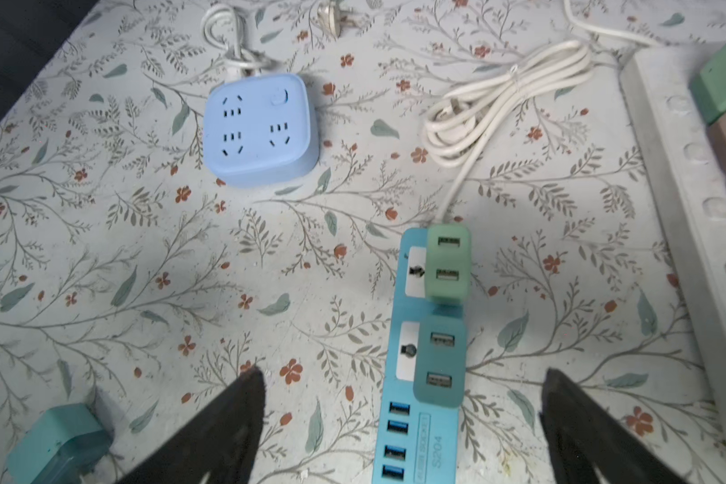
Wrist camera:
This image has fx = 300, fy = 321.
Taking the green plug at x=448, y=261 as reference, the loose teal cube at x=59, y=445 appears on the left side in the photo.
In the photo, the teal plug at x=440, y=360 appears, relative to the loose teal cube at x=59, y=445, more to the right.
Carrying the loose teal cube at x=59, y=445 to the teal power strip at x=422, y=436 means a horizontal move to the right in the frame.
For the loose teal cube at x=59, y=445 versus the teal plug at x=440, y=360 in the camera frame, the vertical direction is down.
